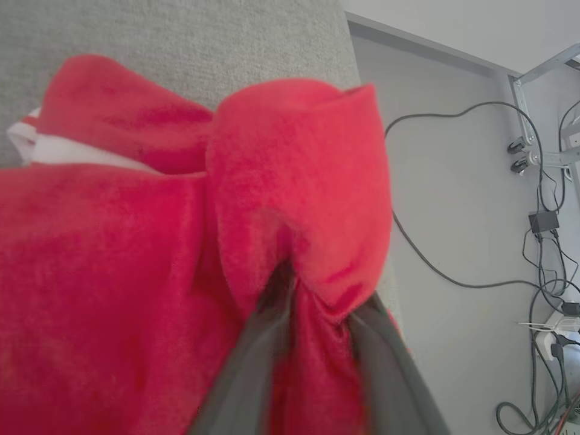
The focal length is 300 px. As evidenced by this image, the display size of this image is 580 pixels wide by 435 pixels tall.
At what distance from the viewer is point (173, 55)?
18.4 centimetres

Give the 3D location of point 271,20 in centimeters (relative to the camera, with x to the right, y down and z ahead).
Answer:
(-1.5, -15.7, 23.5)

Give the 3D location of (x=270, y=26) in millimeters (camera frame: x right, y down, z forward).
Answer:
(-15, -150, 232)

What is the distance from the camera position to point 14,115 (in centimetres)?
13.8

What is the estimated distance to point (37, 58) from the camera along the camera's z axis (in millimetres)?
149

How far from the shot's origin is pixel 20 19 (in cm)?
15.0

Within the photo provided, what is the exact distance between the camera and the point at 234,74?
0.662 ft

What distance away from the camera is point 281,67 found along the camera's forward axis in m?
0.22

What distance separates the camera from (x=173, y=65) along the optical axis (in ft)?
0.60

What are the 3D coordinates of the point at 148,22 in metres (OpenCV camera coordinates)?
(-0.086, -0.119, 0.182)

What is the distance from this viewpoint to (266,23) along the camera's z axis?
23.1 cm

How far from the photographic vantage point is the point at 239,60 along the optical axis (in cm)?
20.8
